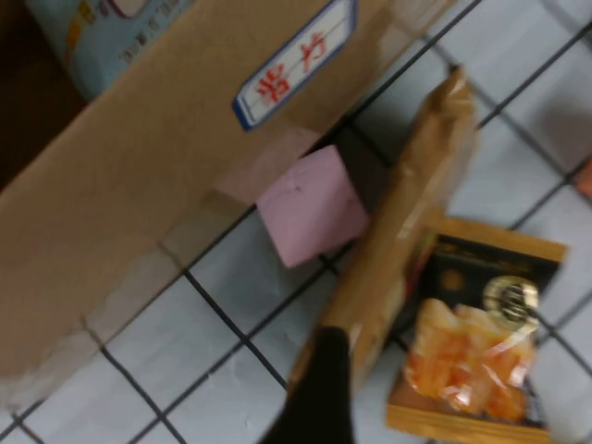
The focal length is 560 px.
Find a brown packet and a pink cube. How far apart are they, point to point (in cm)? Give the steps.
Brown packet: at (366, 301), depth ≈ 16.9 cm
Pink cube: at (311, 210), depth ≈ 20.6 cm
Difference across the image ≈ 3.3 cm
Depth difference = 20.6 - 16.9 = 3.7 cm
Distance = sqrt(difference across the image^2 + depth difference^2) = sqrt(3.3^2 + 3.7^2) = 5.0 cm
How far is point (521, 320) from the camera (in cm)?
20.9
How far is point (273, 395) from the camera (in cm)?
23.7
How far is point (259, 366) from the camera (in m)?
0.238
